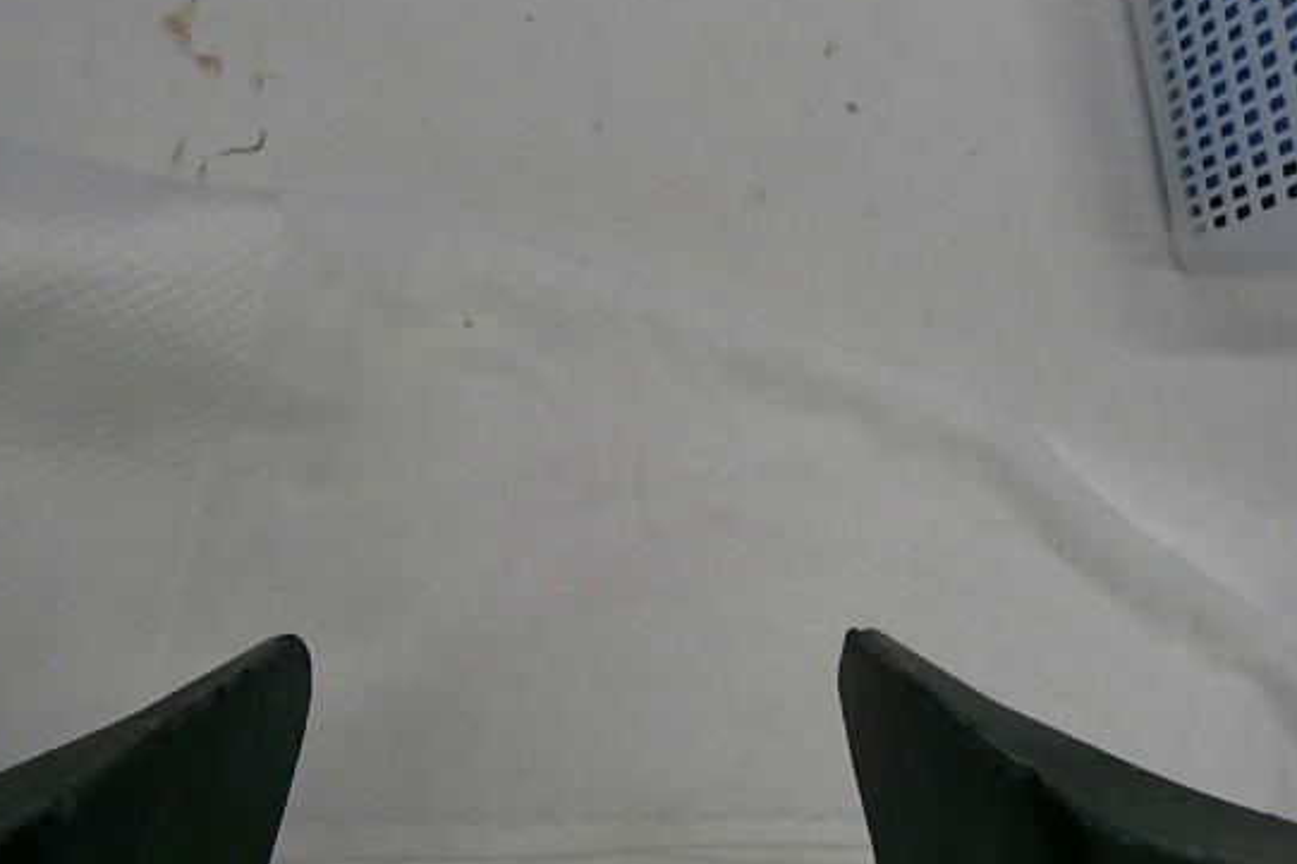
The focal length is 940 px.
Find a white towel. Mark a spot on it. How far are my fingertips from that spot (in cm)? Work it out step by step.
Where the fingertips would meet: pixel (576, 643), depth ≈ 14.8 cm
White towel: pixel (573, 518), depth ≈ 32.8 cm
Ahead = object depth - fingertip depth = 32.8 - 14.8 = 18.0 cm
Right of the fingertips ≈ -1.1 cm
Down from the fingertips ≈ -1.4 cm
Straight-line distance = √(ahead² + right² + down²) = √(18.0² + (-1.1)² + (-1.4)²) = 18.1 cm
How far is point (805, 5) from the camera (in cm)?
40.1
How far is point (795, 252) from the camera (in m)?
0.385
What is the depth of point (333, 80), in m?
0.306
